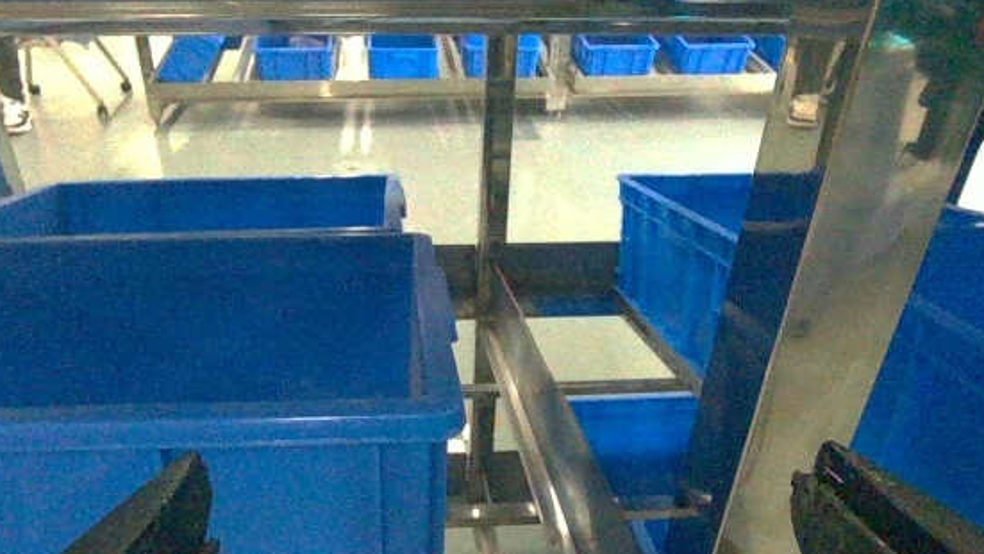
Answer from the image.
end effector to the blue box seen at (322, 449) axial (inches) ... 7.2
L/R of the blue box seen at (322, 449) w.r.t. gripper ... left
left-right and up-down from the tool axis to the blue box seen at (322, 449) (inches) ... left by 2.6, down by 6.4
